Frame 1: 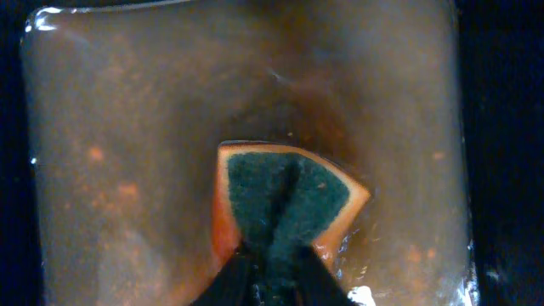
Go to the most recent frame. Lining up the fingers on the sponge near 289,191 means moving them 0.5 cm to the right and 2.5 cm up.
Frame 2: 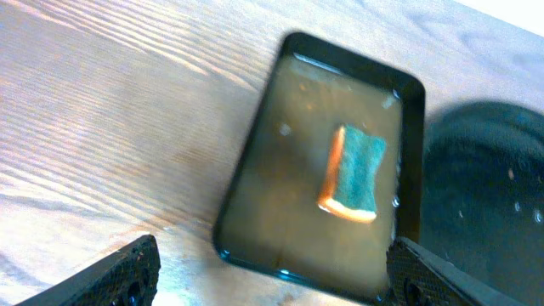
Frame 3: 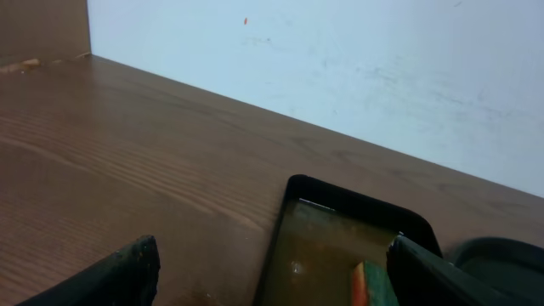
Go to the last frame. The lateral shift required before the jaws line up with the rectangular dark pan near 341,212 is 8.9 cm to the right.
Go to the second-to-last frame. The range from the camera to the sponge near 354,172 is 28.1 cm.
